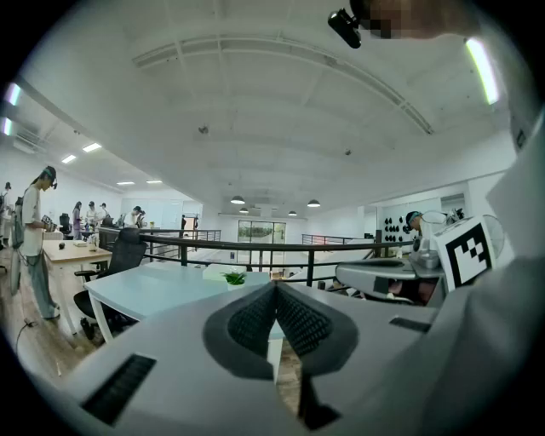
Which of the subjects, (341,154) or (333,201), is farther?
(333,201)

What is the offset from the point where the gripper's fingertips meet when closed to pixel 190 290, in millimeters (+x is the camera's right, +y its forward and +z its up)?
(-513, 559, -394)

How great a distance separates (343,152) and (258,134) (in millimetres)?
2576

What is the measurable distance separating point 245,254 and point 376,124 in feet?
29.751

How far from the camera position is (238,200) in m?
4.470

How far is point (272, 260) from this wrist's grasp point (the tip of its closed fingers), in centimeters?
893.1

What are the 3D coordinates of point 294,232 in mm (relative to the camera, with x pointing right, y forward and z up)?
(1460, 8101, -808)

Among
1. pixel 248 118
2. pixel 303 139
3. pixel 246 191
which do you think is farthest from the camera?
pixel 246 191

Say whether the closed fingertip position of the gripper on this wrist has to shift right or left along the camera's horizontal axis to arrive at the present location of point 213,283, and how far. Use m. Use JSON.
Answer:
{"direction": "left", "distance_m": 0.420}

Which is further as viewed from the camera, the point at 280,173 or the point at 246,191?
the point at 246,191

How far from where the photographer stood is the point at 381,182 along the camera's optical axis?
10.041 ft

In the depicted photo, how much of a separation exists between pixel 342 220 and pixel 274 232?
4.066 m

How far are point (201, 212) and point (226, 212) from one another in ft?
7.789

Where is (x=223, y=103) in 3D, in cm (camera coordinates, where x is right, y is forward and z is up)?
(-96.0, 199.0, 234.1)

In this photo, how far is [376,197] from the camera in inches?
128.95

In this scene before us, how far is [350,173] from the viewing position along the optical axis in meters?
4.338

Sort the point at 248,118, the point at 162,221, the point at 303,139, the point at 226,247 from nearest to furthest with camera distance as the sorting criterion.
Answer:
the point at 226,247
the point at 248,118
the point at 303,139
the point at 162,221

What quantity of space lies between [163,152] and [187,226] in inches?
151.79

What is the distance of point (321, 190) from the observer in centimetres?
626.0

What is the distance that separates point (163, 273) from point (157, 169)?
8.715 feet

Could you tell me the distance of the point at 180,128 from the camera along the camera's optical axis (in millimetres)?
2456

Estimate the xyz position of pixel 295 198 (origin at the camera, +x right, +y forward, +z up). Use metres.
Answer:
(1.420, 7.297, 1.187)

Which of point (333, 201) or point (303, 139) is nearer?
point (303, 139)

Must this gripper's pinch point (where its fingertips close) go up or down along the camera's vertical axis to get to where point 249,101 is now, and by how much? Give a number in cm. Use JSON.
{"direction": "up", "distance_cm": 237.4}

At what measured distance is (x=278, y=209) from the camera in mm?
7906

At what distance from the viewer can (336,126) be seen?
2.453 meters

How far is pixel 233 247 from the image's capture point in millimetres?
1251
